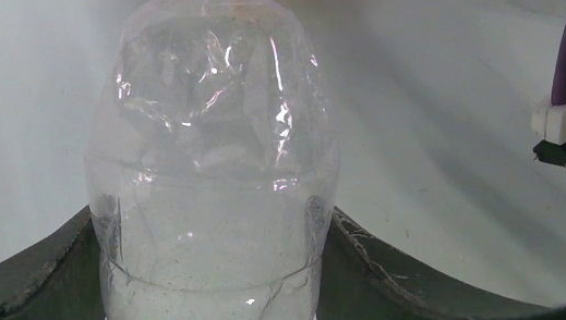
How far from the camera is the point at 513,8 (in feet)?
1.453

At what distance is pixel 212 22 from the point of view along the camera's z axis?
93mm

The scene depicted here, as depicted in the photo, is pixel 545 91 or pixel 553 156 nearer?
pixel 553 156

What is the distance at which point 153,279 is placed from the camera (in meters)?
0.095

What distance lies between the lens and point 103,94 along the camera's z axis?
42.8cm

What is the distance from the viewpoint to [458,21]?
44.0 cm

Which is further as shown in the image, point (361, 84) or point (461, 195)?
point (361, 84)

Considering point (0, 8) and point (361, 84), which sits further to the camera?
point (0, 8)

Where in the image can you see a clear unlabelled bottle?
(213, 161)

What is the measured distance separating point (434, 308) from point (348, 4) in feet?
1.397

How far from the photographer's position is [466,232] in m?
0.356

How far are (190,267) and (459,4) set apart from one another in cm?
43.0

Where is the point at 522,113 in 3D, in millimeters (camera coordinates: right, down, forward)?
(188, -37, 395)

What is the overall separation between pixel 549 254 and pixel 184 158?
332 mm

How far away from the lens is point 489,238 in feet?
1.158

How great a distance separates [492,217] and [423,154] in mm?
66

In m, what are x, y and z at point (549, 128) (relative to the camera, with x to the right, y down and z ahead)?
(0.131, -0.016, 0.249)

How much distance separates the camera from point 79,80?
437 millimetres
